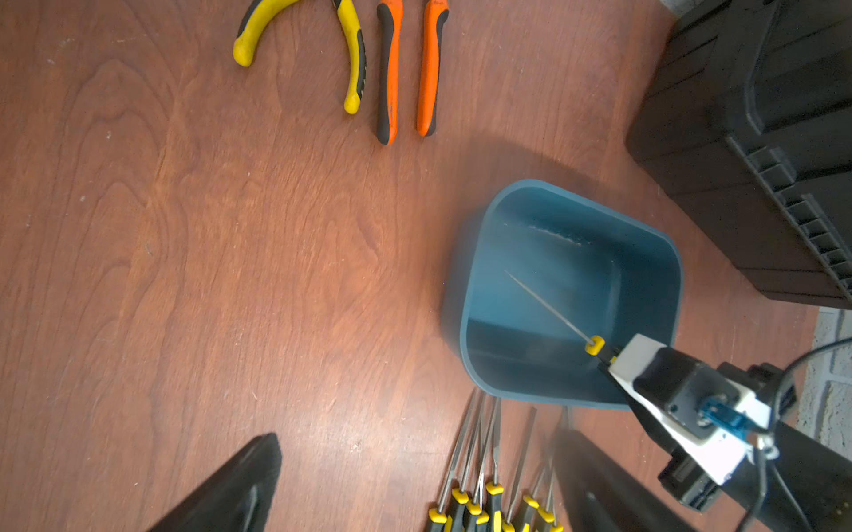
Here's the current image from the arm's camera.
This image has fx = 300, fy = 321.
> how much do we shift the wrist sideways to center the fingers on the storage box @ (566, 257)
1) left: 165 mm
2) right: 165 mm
2
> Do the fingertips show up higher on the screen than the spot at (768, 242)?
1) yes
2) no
2
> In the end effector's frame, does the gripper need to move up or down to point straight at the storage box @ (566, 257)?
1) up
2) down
2
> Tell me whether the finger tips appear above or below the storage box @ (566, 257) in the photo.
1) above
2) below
2
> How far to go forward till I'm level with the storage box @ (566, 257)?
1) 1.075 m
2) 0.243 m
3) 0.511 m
2
